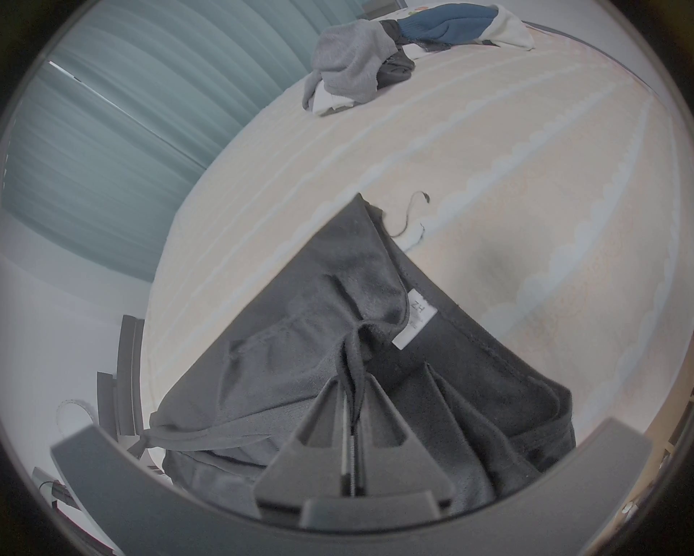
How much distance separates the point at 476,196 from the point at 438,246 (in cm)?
4.8

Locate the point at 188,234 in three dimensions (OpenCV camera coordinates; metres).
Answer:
(-0.490, -0.137, 0.464)

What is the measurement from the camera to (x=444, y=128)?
0.451 ft

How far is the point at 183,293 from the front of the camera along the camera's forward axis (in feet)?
1.055

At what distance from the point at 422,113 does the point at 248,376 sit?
318 millimetres

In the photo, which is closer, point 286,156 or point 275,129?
point 286,156

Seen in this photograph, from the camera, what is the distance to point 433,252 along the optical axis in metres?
0.114

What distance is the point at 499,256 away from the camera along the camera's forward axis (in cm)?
9.2

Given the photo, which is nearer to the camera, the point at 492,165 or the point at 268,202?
the point at 492,165

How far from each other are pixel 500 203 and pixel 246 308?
9.18 inches

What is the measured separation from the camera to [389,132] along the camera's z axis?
170 millimetres

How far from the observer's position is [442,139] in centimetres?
13.5

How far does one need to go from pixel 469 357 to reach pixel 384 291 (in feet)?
0.194

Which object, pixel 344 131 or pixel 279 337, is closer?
pixel 279 337

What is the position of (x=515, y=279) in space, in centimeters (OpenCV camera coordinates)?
(9.5, 0.1, 8.4)

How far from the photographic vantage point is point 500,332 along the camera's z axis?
8.1 centimetres

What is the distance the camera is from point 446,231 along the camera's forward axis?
113 millimetres

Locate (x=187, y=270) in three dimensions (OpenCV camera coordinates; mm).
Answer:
(-365, -19, 348)

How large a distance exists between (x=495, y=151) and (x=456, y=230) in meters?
0.086

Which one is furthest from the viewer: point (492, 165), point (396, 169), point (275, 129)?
point (275, 129)

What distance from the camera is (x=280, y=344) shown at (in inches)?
5.30

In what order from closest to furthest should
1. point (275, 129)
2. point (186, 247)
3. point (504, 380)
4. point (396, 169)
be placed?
1. point (504, 380)
2. point (396, 169)
3. point (275, 129)
4. point (186, 247)

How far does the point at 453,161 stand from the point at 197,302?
15.44 inches
